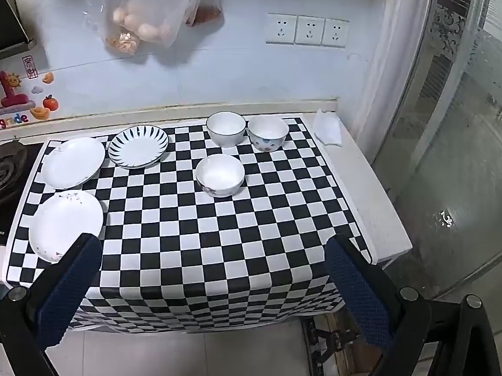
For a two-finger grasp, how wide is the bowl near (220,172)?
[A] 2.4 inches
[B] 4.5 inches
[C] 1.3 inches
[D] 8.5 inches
B
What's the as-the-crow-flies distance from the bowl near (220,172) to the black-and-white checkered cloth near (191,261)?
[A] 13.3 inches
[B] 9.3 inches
B
